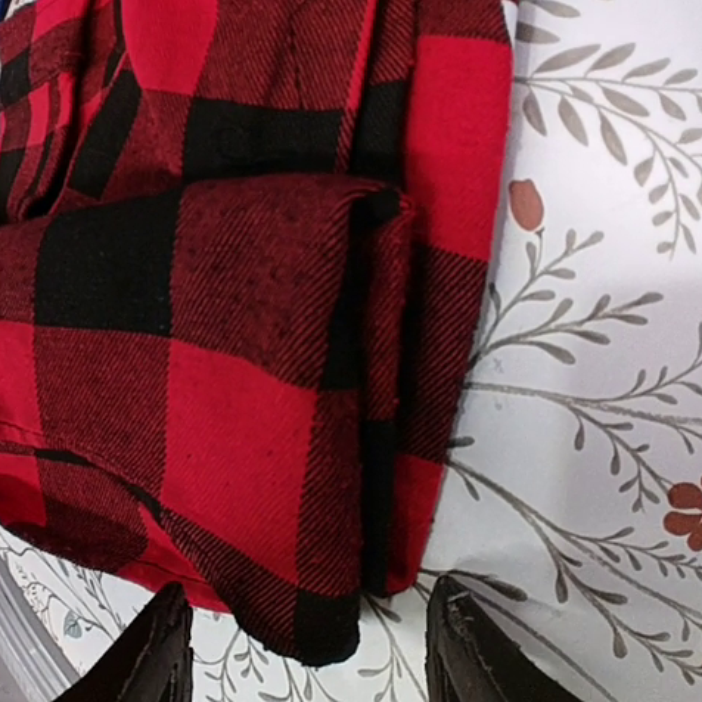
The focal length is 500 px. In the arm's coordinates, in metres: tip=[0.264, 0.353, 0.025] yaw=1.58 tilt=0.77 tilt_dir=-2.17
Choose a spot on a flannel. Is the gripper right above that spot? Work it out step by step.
Flannel: at (179, 356)
Going straight down, the gripper lands at: (308, 602)
Error right in the image ≈ -0.018 m
Error up in the image ≈ 0.051 m
Image right, in the arm's axes = (cos(yaw), sin(yaw)) = (cos(1.58), sin(1.58)) = (-0.009, 1.000)
Image up, in the arm's axes = (-sin(yaw), cos(yaw)) = (-1.000, -0.009)
Move = error right × image right + error up × image up = -0.018 × (-0.009, 1.000) + 0.051 × (-1.000, -0.009) = (-0.051, -0.018) m
Goal = tip + move = (0.264, 0.353) + (-0.051, -0.018) = (0.213, 0.335) m
Length of the move = √((-0.051)² + (-0.018)²) = 0.054 m
Lined up (within 0.02 m)? 0.054 ≥ 0.02, so no
